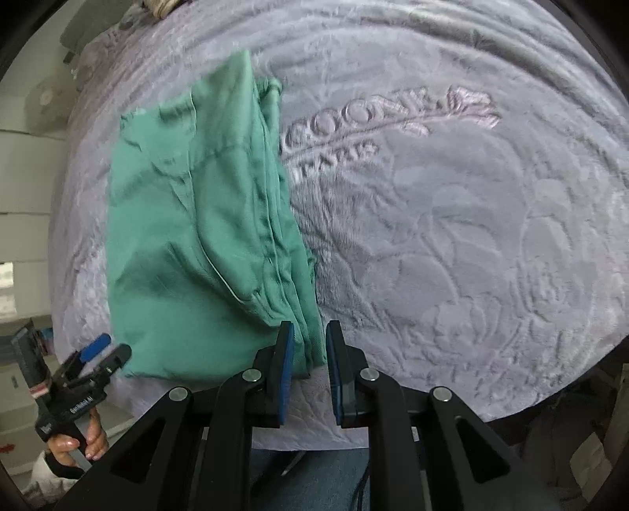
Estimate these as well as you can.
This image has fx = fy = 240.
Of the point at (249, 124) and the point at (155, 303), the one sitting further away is the point at (155, 303).
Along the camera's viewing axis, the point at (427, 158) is 0.134 metres out.
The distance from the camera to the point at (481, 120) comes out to 0.119 metres.
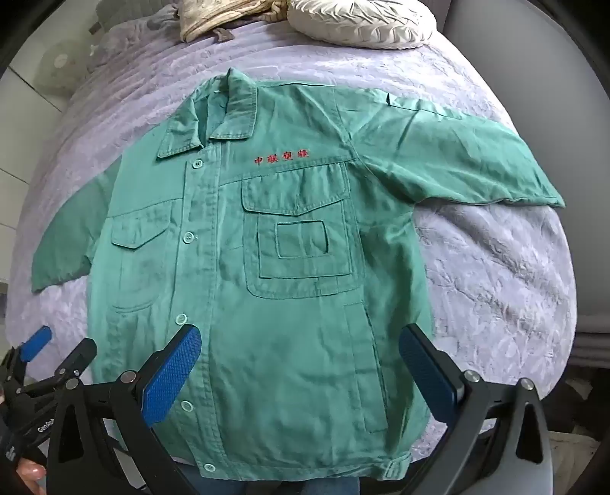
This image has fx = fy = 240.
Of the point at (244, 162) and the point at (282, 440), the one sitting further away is the point at (244, 162).
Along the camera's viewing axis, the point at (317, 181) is 0.278 metres out.
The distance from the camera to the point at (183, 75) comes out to 0.387 metres.
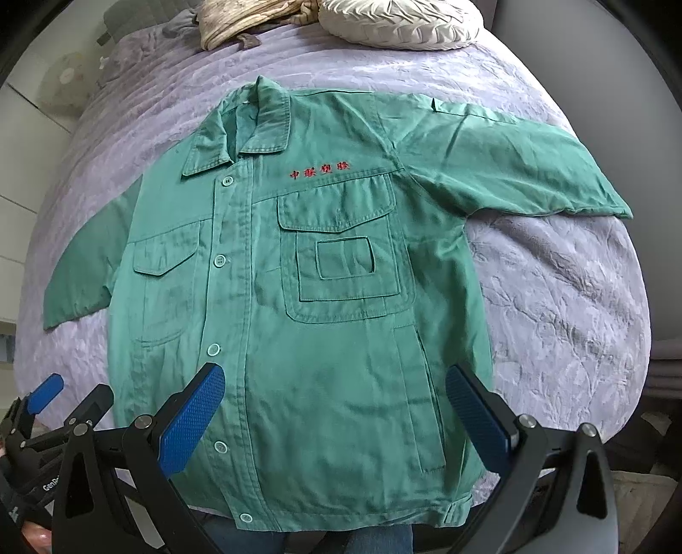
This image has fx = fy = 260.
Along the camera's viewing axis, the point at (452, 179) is 0.257 metres out.
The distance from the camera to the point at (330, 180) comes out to 0.293 metres.
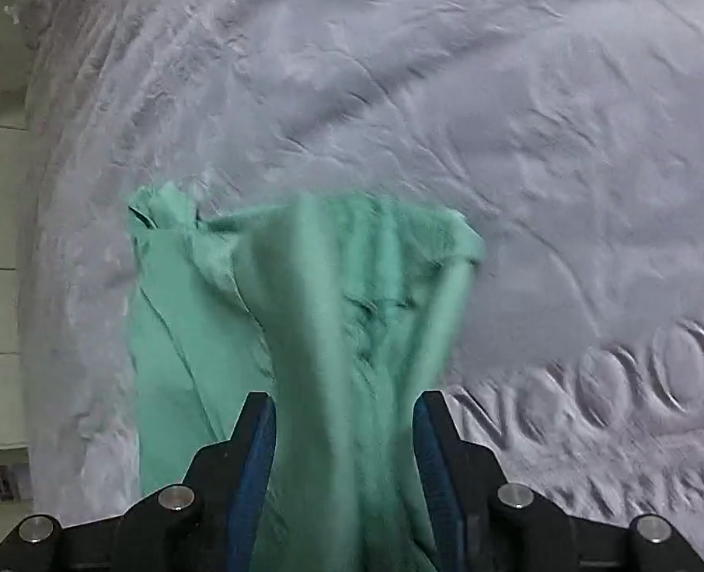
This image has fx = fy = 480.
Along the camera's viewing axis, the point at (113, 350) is 0.437 metres out.
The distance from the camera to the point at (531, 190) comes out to 0.155 metres.
